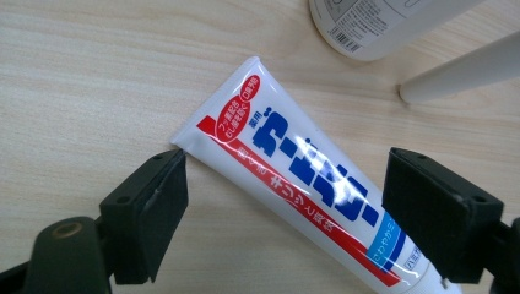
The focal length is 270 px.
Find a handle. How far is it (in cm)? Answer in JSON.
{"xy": [466, 67], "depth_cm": 13.7}
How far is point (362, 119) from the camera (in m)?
0.171
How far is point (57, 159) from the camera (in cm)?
11.4
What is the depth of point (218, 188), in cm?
13.6
